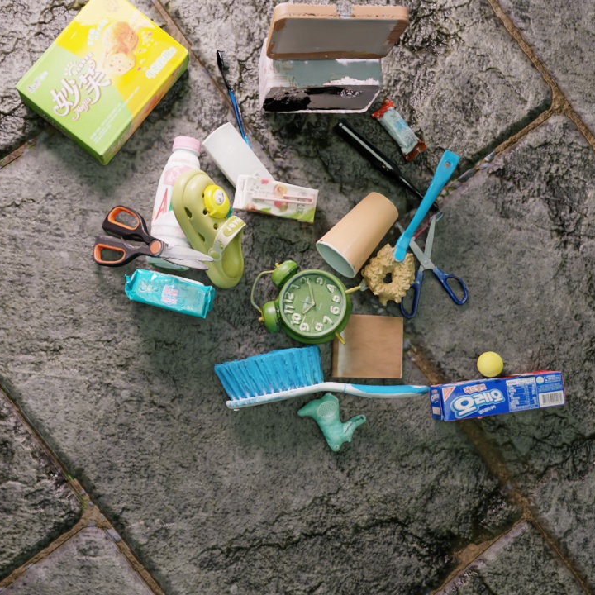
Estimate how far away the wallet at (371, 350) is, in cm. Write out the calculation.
Edges: (332, 345), (403, 345)
Actual size across the view ≈ 11.1 cm
Size in pixels = 403 − 332 = 71 px
Focal length ≈ 760 px
Distance = focal length × actual size / size in pixels = 760 × 11.1 / 71 = 118.8 cm
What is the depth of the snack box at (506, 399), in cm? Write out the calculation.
Edges: (431, 404), (563, 387)
Actual size across the view ≈ 21.1 cm
Size in pixels = √((563 − 431)² + (404 − 387)²) = 133 px
Distance = focal length × actual size / size in pixels = 760 × 21.1 / 133 = 120.6 cm
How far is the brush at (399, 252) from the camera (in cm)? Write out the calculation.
Edges: (457, 155), (374, 294)
Actual size across the view ≈ 24.9 cm
Size in pixels = √((457 − 374)² + (294 − 155)²) = 162 px
Distance = focal length × actual size / size in pixels = 760 × 24.9 / 162 = 116.8 cm
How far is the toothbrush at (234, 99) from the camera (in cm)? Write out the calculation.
Edges: (217, 51), (247, 144)
Actual size across the view ≈ 15.3 cm
Size in pixels = √((247 − 217)² + (144 − 51)²) = 98 px
Distance = focal length × actual size / size in pixels = 760 × 15.3 / 98 = 118.7 cm
